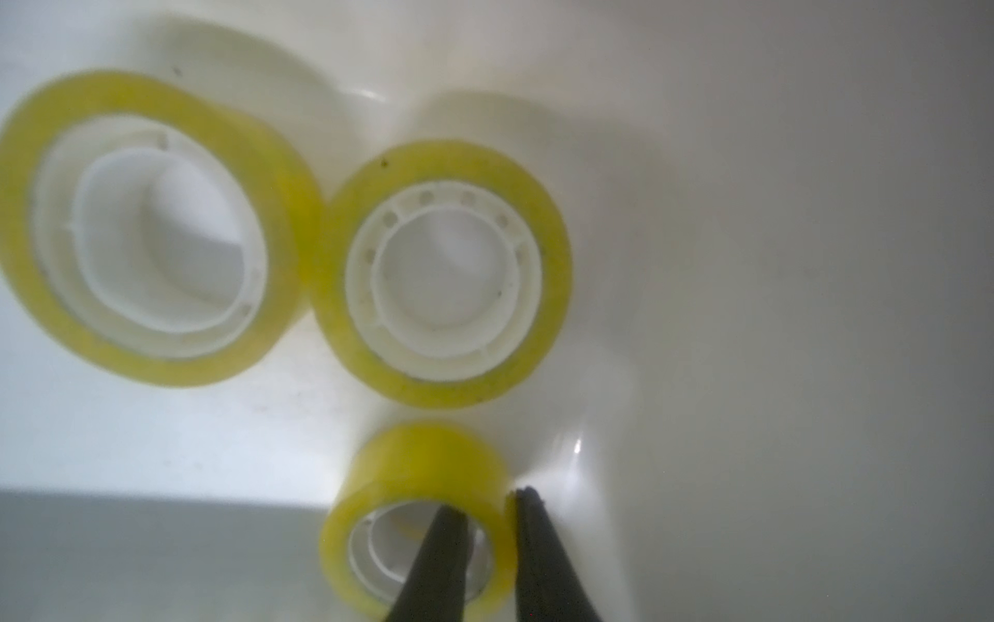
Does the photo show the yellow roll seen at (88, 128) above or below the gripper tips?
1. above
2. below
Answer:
1
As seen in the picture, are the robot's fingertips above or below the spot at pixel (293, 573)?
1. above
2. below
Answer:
1
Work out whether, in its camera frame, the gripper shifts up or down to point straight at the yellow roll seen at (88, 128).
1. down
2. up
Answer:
2
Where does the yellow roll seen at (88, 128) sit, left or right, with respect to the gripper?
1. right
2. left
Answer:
2
